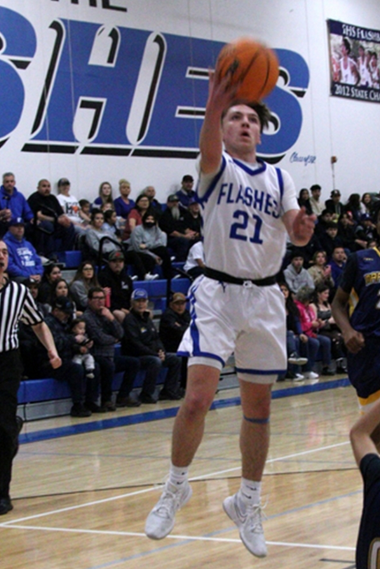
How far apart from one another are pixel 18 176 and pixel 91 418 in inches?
219

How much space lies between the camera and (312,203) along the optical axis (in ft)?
63.5

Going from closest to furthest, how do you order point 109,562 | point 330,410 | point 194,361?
point 194,361 < point 109,562 < point 330,410

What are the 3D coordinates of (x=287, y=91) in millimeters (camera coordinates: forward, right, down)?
(21091, 1960, -3891)

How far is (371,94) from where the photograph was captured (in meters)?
23.1

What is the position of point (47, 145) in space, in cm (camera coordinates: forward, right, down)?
(1692, -228, -223)

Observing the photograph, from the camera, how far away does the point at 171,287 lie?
615 inches

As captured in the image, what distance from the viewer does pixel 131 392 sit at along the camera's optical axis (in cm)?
1332

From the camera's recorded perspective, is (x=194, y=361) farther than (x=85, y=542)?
No

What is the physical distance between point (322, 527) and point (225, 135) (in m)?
2.38

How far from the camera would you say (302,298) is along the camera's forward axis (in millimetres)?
15404

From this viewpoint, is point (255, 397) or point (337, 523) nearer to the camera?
point (255, 397)

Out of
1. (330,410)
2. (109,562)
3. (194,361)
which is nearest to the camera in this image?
(194,361)

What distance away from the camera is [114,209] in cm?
1679

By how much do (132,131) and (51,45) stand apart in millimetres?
2134

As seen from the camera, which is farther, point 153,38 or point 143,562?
point 153,38

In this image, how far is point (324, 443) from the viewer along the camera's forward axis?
30.7 ft

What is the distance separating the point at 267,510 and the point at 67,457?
337 cm

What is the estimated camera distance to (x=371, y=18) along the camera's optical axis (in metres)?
23.3

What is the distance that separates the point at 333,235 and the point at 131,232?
3.71m

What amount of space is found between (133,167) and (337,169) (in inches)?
219

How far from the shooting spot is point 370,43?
23.3 metres

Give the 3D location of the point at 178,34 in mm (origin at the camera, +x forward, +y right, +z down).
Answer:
(19160, -216, -4560)
